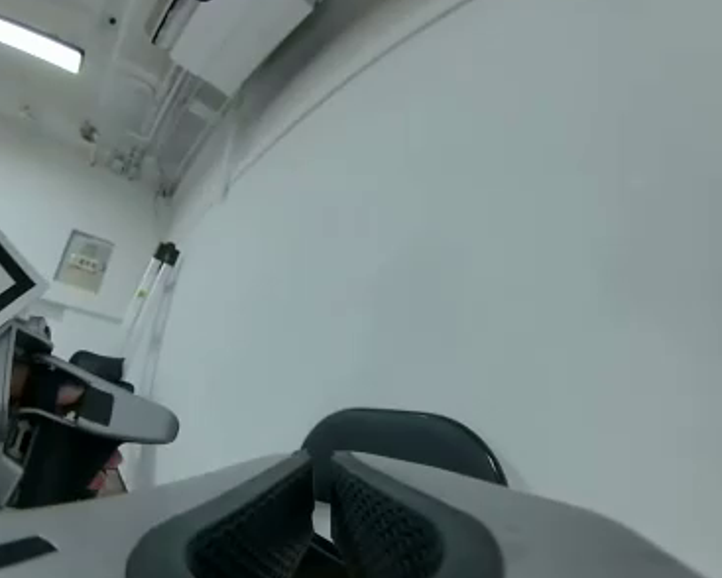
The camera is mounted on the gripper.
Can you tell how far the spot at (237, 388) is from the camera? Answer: 0.9 metres
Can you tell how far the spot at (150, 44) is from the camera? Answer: 1.6 metres
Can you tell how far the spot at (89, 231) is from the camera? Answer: 2.3 metres
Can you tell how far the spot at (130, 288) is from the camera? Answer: 2.5 metres
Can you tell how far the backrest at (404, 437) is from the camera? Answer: 0.5 metres
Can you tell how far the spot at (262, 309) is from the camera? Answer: 1.0 metres
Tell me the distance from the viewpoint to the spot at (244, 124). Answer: 1.9 metres
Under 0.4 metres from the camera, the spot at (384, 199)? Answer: Nope
